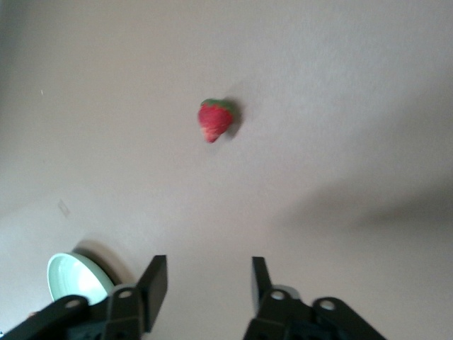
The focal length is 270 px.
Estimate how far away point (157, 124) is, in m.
0.308
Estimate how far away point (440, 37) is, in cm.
16.9
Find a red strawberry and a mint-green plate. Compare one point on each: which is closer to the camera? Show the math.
Red strawberry: pixel (214, 113), depth ≈ 24.2 cm
Mint-green plate: pixel (73, 274), depth ≈ 48.4 cm
Comparison: 24.2 < 48.4
Closer: red strawberry
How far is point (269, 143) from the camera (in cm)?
24.5
